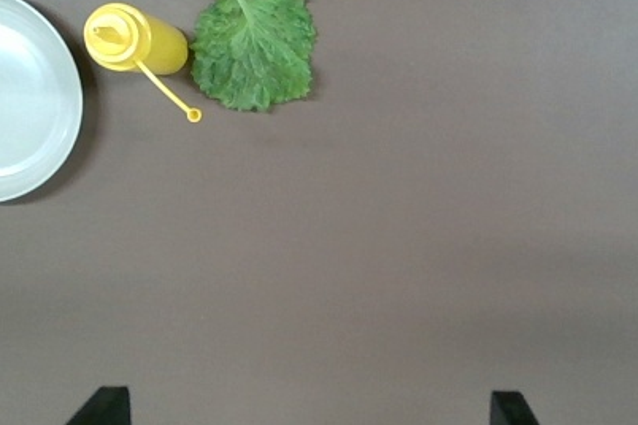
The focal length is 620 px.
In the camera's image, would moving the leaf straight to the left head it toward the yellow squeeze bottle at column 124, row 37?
yes
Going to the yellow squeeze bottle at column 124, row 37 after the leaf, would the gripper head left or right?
left
